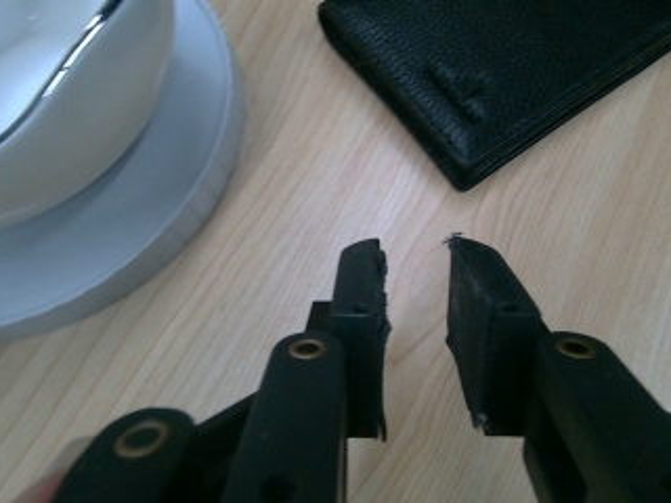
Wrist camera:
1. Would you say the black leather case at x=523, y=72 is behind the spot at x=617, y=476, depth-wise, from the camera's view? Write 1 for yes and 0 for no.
1
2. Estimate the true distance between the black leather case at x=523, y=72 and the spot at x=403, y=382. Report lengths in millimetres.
118
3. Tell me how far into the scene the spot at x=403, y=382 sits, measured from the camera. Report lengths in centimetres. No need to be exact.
14
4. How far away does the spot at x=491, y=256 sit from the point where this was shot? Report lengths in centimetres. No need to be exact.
9
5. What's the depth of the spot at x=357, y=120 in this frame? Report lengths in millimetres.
179
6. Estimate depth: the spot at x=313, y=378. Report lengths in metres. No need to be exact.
0.07
